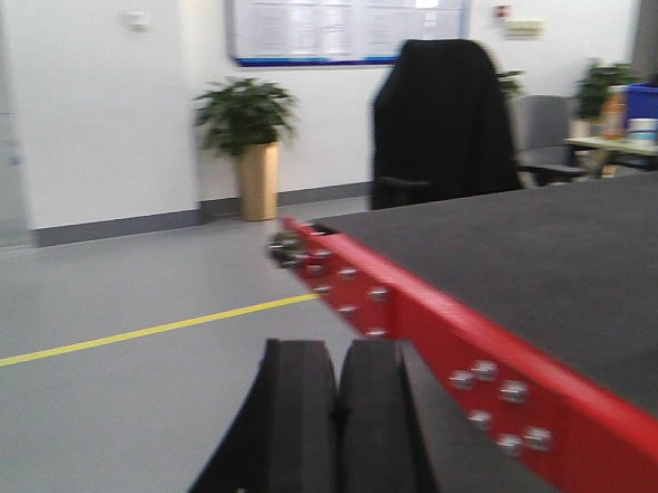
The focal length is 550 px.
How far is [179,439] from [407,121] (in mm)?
1249

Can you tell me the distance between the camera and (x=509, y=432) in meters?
0.430

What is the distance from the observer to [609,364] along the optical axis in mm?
460

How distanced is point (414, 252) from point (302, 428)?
689 millimetres

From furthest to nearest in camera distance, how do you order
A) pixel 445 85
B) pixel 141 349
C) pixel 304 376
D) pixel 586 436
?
pixel 141 349 → pixel 445 85 → pixel 586 436 → pixel 304 376

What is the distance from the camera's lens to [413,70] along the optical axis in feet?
6.166

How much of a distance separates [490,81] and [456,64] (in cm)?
14.1

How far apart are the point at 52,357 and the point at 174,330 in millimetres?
447

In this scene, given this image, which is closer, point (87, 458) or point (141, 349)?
point (87, 458)

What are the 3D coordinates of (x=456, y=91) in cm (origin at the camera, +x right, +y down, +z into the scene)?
(45.2, -55.4, 192.7)

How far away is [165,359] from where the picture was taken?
206.0 centimetres

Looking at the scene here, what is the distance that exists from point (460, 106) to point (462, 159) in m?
0.187

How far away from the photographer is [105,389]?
188.2 cm

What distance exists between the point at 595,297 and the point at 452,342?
7.63 inches

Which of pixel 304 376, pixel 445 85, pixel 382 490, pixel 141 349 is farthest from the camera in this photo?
pixel 141 349

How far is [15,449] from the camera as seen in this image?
5.260 feet

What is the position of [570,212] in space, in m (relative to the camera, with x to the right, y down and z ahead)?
(0.393, -0.055, 0.887)

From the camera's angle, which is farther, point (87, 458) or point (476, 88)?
point (476, 88)

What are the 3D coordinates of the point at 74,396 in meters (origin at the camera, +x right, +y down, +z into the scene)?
(-0.841, 0.496, 1.852)

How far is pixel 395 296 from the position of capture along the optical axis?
63.4 centimetres

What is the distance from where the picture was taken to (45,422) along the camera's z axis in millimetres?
1728

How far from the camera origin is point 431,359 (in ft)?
1.757

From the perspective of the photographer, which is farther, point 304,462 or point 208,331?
point 208,331
